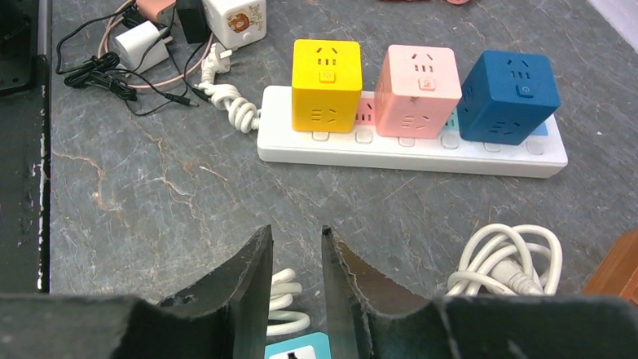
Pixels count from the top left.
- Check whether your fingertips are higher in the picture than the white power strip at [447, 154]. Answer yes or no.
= no
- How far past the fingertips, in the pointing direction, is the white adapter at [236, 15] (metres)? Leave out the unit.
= 0.315
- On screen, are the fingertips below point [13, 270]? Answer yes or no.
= no
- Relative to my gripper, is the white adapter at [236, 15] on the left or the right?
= left
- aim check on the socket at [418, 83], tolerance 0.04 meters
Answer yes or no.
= no
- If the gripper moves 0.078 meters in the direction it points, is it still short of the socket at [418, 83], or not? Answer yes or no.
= yes
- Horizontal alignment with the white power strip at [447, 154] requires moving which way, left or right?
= right
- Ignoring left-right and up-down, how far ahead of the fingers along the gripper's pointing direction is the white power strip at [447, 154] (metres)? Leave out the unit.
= 0.158
